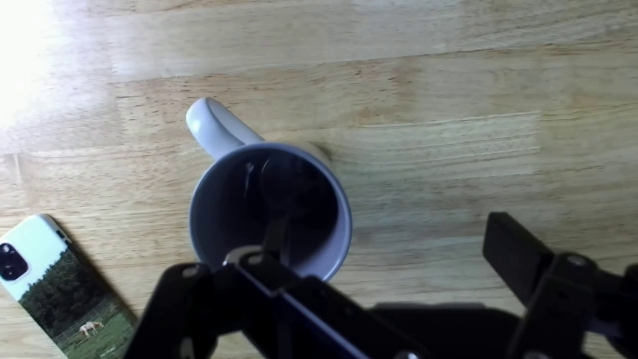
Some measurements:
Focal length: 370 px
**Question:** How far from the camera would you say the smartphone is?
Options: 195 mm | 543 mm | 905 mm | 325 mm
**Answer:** 325 mm

